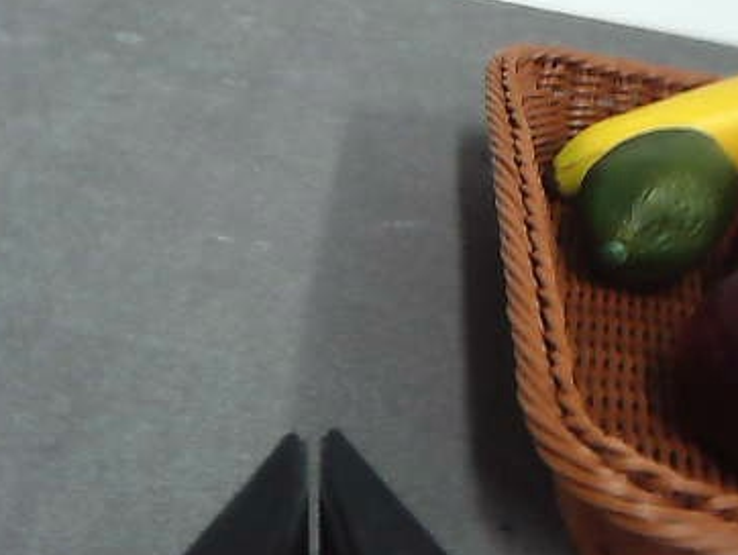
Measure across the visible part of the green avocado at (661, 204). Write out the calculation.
True size ≈ 5.7 cm
Edges: (642, 136), (681, 273)
Apparent size = √((681 − 642)² + (273 − 136)²) = 142 px
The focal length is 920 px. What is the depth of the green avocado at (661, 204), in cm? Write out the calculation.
Distance from the camera = focal length × true size / apparent size = 920 × 5.7 / 142 = 36.9 cm
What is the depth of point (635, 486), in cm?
21.1
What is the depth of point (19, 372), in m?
0.293
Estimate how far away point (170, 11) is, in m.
0.584
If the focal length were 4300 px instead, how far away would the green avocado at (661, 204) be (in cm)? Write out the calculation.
Distance from the camera = focal length × true size / apparent size = 4300 × 5.7 / 142 = 172.6 cm
